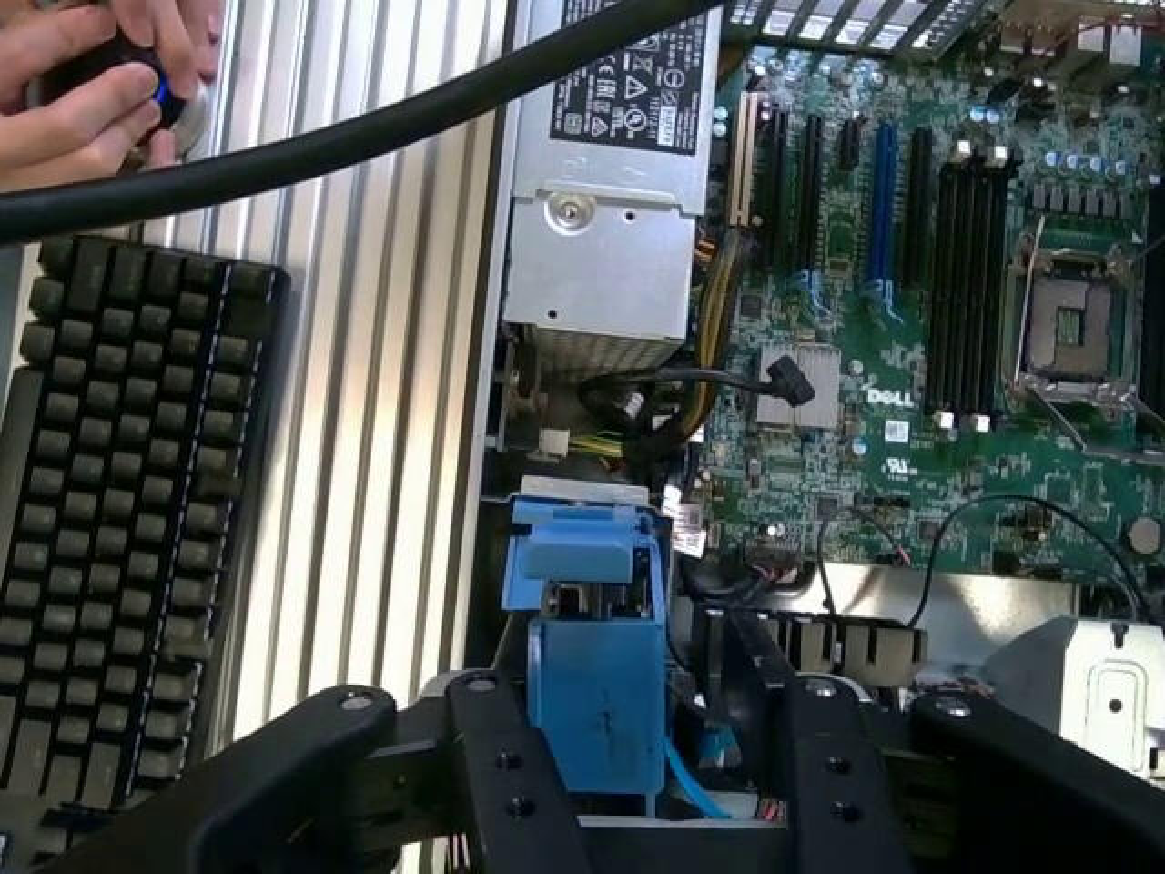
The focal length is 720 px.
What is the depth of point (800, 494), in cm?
39.6
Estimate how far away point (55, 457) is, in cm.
36.8
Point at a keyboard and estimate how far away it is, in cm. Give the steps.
Pixel: (131, 414)
Edges: (63, 807), (163, 250)
Size in the image = sqrt((163 - 63)^2 + (807 - 250)^2) = 566 px
Actual size: about 29.0 cm
Distance from the camera = focal length * actual size / size in the image = 720 * 29.0 / 566 = 36.9 cm
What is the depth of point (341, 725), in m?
0.091
